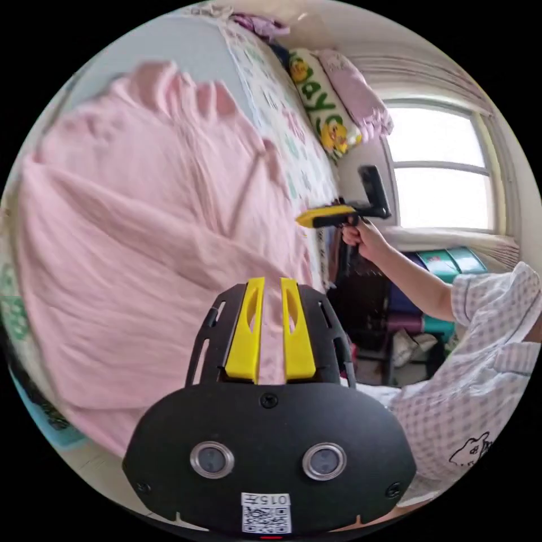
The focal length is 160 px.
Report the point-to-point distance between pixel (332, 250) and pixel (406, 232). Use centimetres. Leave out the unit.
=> 115.7
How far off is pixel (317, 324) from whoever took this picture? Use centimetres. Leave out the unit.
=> 8.3
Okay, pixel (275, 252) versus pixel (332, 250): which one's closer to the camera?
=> pixel (275, 252)
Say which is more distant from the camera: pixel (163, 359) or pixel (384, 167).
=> pixel (384, 167)
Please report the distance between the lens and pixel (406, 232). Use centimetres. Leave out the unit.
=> 115.2
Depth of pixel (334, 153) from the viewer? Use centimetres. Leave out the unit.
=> 103.1
